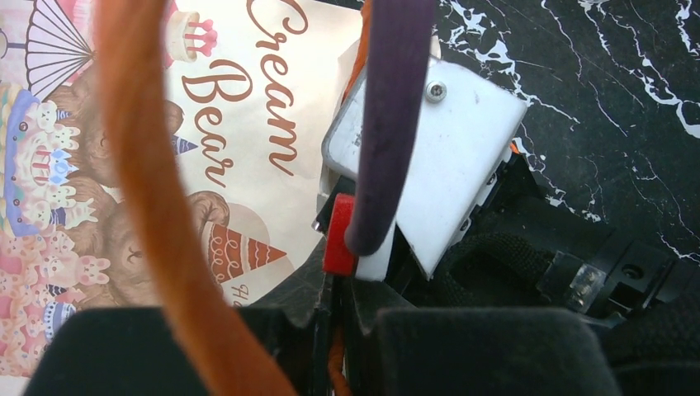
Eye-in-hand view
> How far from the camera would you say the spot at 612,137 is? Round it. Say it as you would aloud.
Eleven inches
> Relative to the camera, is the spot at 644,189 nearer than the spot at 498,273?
No
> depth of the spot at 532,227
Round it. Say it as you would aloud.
Six inches
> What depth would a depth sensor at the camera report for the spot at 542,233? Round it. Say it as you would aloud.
Six inches
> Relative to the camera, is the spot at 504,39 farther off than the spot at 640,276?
Yes
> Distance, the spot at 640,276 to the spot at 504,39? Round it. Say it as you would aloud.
Ten inches
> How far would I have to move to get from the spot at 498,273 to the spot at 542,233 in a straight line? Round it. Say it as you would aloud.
One inch
